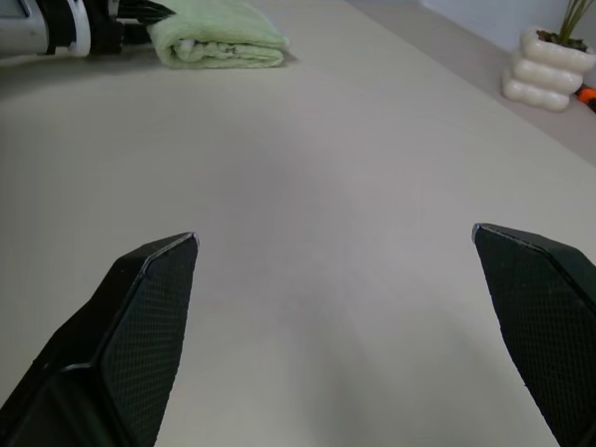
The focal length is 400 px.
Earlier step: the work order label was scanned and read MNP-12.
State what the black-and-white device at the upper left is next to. A folded light green towel.
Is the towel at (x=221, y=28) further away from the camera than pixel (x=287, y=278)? yes
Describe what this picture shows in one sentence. Two black gripper fingers frame a mostly bare pale surface, with a folded light green cloth and a black-and-white device at the top left and a plant in a white pot at the top right.
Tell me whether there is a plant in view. Yes, there is.
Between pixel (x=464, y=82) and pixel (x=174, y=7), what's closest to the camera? pixel (x=174, y=7)
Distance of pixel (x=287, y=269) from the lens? 9.7 inches
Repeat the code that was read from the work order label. The work order label read MNP-12.
